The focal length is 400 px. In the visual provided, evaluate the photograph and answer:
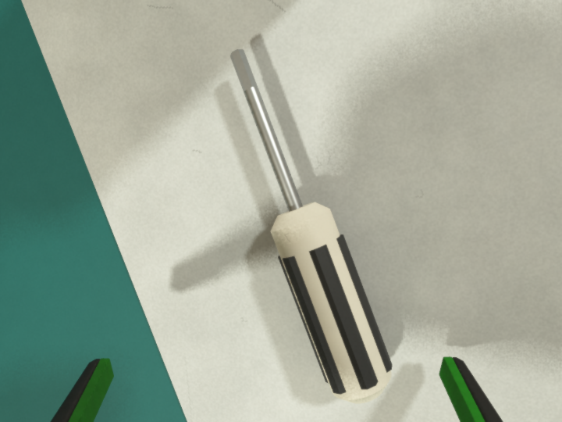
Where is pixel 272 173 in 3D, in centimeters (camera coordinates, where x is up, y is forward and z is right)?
(1.0, 11.0, -0.2)

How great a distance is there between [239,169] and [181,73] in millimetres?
32

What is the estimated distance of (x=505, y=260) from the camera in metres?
0.10

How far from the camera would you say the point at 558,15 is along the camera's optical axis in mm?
93

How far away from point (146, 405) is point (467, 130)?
4.95 inches

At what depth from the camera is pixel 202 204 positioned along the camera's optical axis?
11.5 cm

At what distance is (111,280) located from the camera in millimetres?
126

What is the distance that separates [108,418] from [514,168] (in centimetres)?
14.3

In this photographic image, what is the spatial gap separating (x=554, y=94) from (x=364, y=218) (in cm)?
5.3

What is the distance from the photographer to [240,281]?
0.12m

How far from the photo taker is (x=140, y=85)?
0.12 metres

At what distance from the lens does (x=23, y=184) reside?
0.13 m

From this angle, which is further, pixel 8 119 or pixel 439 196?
pixel 8 119

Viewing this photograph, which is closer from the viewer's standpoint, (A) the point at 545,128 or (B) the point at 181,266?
(A) the point at 545,128

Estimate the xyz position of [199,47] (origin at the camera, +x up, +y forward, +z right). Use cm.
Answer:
(4.5, 11.0, -2.3)

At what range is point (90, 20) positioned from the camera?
116mm

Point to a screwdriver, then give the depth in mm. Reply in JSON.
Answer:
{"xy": [321, 275], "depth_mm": 93}
